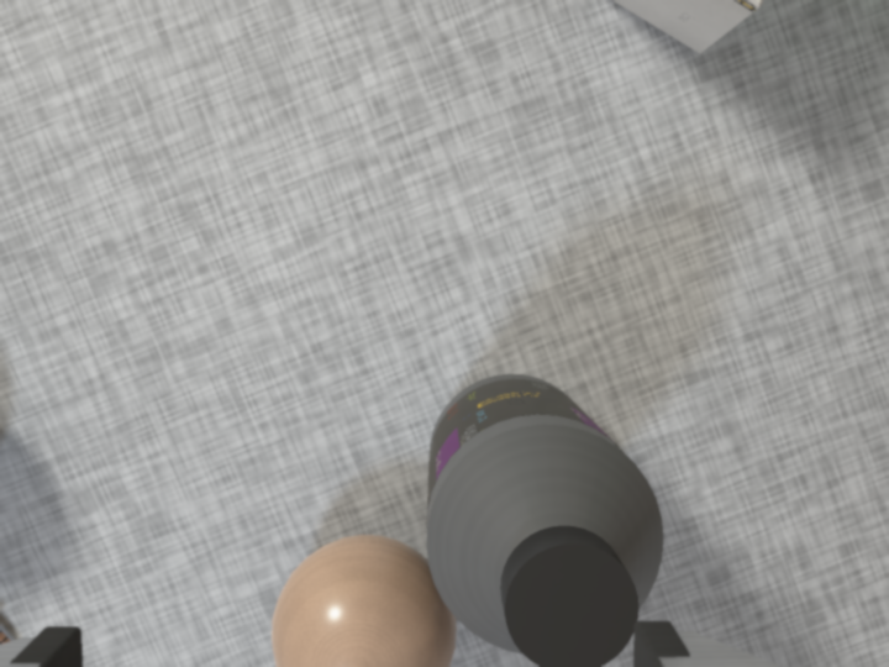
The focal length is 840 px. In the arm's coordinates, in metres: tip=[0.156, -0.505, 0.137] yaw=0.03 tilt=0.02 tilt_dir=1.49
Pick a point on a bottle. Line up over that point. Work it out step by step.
Bottle: pixel (538, 524)
Going straight down, the gripper lands at: (410, 385)
Error right in the image ~ 0.035 m
Error up in the image ~ -0.015 m
Image right, in the arm's axes = (cos(yaw), sin(yaw)) = (cos(0.03), sin(0.03)) = (1.000, 0.030)
Image up, in the arm's axes = (-sin(yaw), cos(yaw)) = (-0.030, 1.000)
Move = error right * image right + error up * image up = 0.035 * (1.000, 0.030) + (-0.015) * (-0.030, 1.000) = (0.035, -0.014) m
Target = tip + move = (0.156, -0.505) + (0.035, -0.014) = (0.191, -0.519) m
Length of the move = sqrt(0.035**2 + (-0.014)**2) = 0.038 m
Lined up before the move (within 0.02 m)? 0.038 >= 0.02, so no
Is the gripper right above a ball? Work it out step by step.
Ball: pixel (363, 609)
Going straight down, the gripper lands at: (410, 385)
Error right in the image ~ -0.015 m
Error up in the image ~ -0.066 m
Image right, in the arm's axes = (cos(yaw), sin(yaw)) = (cos(0.03), sin(0.03)) = (1.000, 0.030)
Image up, in the arm's axes = (-sin(yaw), cos(yaw)) = (-0.030, 1.000)
Move = error right * image right + error up * image up = -0.015 * (1.000, 0.030) + (-0.066) * (-0.030, 1.000) = (-0.013, -0.066) m
Target = tip + move = (0.156, -0.505) + (-0.013, -0.066) = (0.143, -0.571) m
Length of the move = sqrt((-0.013)**2 + (-0.066)**2) = 0.067 m
Lined up (within 0.02 m)? 0.067 >= 0.02, so no
